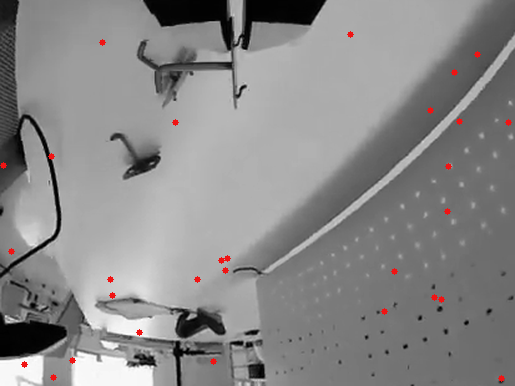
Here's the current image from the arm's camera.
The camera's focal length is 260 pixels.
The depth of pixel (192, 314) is 80 centimeters.
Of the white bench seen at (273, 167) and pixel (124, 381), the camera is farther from pixel (124, 381).
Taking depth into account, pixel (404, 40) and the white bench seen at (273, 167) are 18 centimeters apart.
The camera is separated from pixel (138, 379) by 402 centimeters.
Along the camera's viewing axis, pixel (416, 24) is 16 centimeters out.
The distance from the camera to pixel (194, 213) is 33 centimeters.
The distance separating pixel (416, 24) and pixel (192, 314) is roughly 91 centimeters.
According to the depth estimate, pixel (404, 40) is 17 centimeters from the camera.
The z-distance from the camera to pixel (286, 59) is 18 centimeters.
